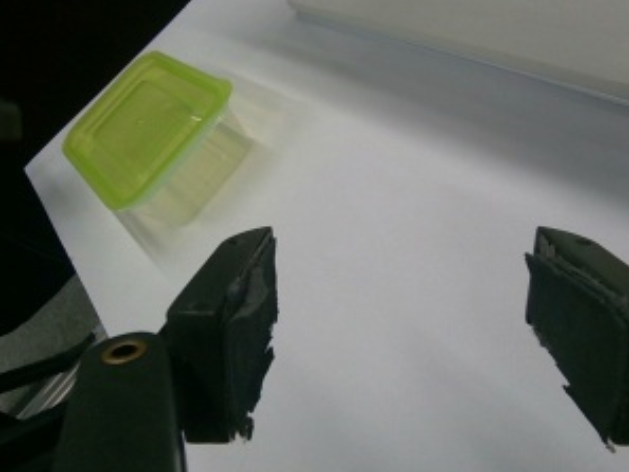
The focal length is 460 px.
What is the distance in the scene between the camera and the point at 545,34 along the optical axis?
234mm

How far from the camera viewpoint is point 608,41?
0.211 meters

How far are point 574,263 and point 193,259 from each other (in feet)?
0.879

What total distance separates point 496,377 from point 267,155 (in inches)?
8.44

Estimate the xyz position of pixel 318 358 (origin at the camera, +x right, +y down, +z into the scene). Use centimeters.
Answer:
(0.3, 6.1, 23.1)

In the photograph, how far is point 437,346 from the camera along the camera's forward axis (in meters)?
0.203

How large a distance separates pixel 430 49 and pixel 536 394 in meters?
0.221

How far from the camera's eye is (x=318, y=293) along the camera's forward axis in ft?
0.822

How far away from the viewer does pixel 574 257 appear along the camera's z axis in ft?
0.268

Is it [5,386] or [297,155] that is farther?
[5,386]

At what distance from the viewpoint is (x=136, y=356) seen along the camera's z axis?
7.0 cm

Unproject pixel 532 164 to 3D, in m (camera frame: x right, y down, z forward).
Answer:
(0.108, -0.036, 0.218)

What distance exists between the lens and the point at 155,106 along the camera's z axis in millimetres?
342

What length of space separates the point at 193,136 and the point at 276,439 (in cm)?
18.7

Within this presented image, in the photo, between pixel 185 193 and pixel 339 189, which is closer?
pixel 339 189

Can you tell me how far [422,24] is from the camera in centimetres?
28.9

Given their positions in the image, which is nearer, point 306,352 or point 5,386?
point 306,352

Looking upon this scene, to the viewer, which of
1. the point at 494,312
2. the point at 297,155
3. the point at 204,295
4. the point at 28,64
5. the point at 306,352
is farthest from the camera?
the point at 28,64

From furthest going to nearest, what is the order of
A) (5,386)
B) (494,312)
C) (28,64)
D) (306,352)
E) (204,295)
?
(5,386)
(28,64)
(306,352)
(494,312)
(204,295)

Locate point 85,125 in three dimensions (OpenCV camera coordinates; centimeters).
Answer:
(-18.3, -8.9, 39.1)

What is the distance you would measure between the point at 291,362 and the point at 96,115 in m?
0.276

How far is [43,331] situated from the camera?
1454 millimetres
